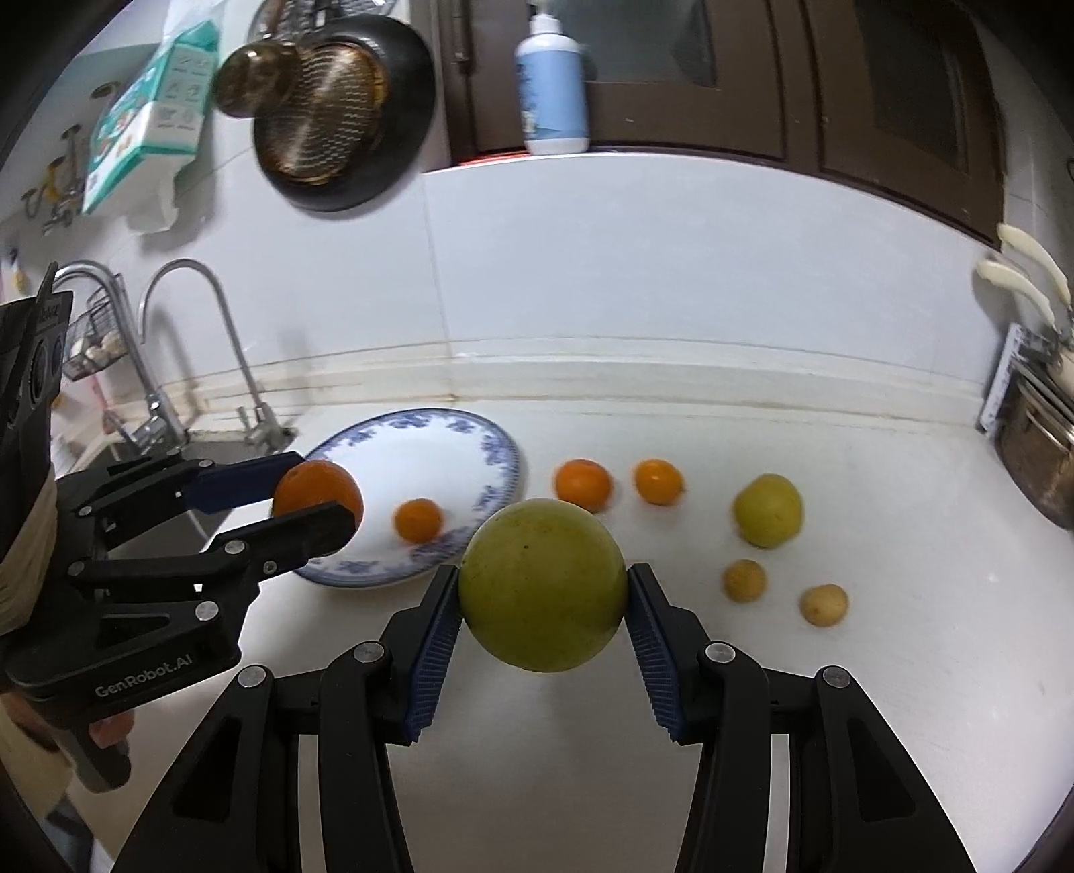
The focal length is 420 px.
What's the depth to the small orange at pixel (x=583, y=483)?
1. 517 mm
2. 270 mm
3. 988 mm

2

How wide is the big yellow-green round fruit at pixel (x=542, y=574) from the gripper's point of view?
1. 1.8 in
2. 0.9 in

1

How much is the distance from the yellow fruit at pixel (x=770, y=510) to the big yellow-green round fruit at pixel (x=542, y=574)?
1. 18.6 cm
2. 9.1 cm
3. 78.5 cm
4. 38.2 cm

1

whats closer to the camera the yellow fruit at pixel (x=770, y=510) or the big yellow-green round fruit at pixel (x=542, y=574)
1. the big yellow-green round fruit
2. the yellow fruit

1

